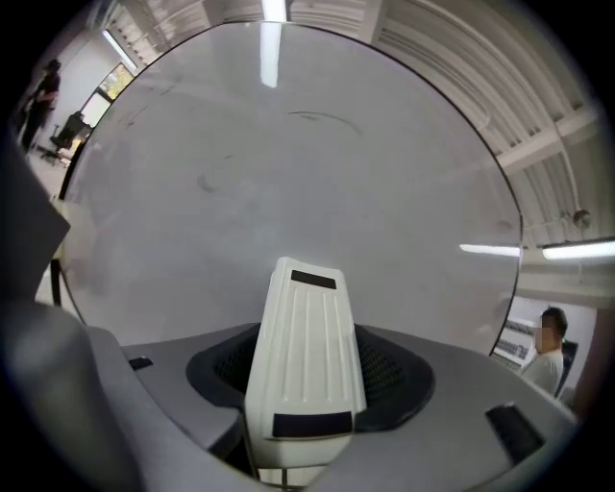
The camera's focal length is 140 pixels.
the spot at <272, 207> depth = 12 centimetres.
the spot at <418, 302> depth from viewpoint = 13 centimetres.
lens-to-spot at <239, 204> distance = 11 centimetres.
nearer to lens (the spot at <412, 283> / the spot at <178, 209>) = The spot at <178, 209>.
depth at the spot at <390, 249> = 13 centimetres.
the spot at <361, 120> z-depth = 13 centimetres.
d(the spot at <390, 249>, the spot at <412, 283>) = 5 centimetres.
